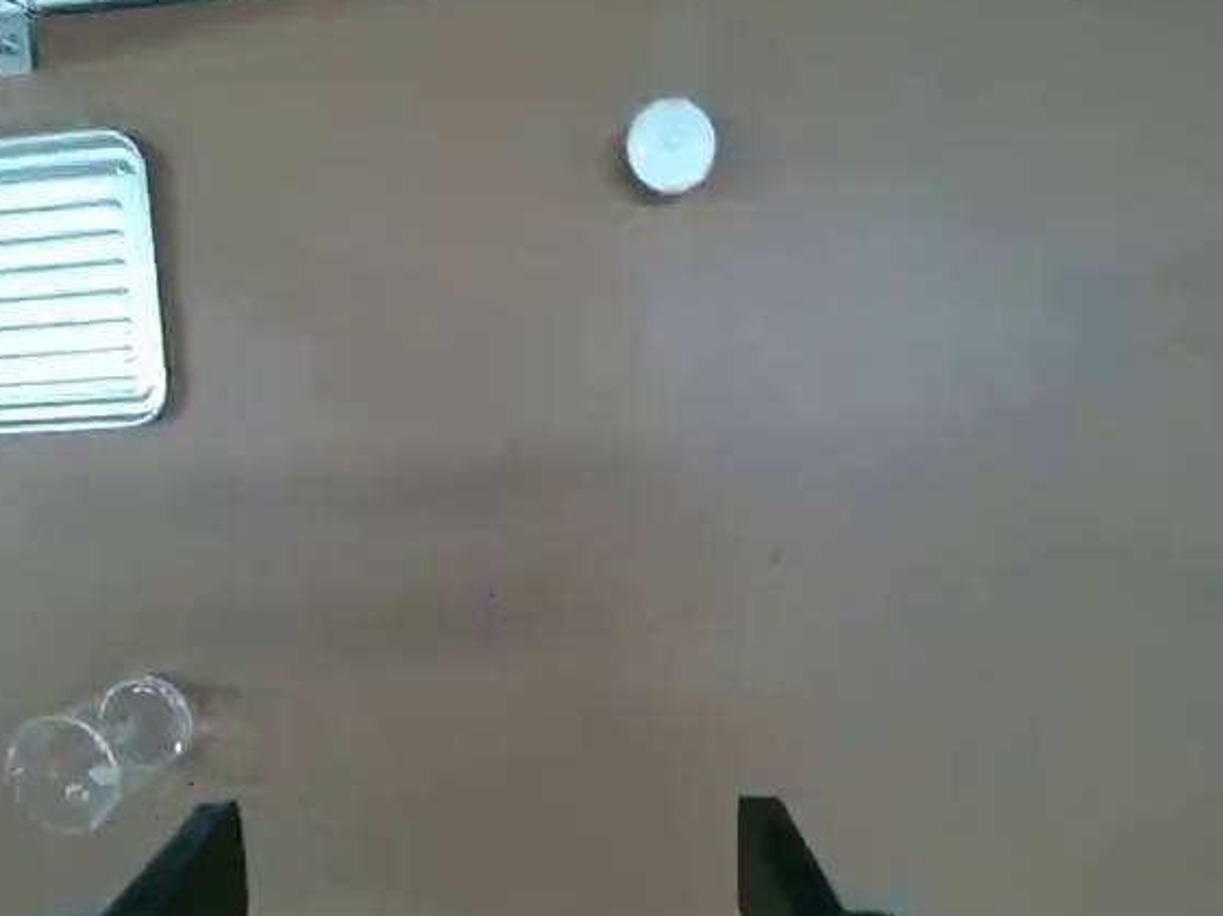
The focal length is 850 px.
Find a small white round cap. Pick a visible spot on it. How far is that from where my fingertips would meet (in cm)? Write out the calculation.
Where the fingertips would meet: pixel (498, 805), depth ≈ 15.6 cm
Small white round cap: pixel (671, 149), depth ≈ 49.2 cm
Ahead = object depth - fingertip depth = 49.2 - 15.6 = 33.6 cm
Right of the fingertips ≈ 8.3 cm
Down from the fingertips ≈ -26.6 cm
Straight-line distance = sqrt(ahead^2 + right^2 + down^2) = sqrt(33.6^2 + 8.3^2 + (-26.6)^2) = 43.7 cm
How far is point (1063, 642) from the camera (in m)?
0.530
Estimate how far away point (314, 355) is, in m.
0.572
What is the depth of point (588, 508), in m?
0.560
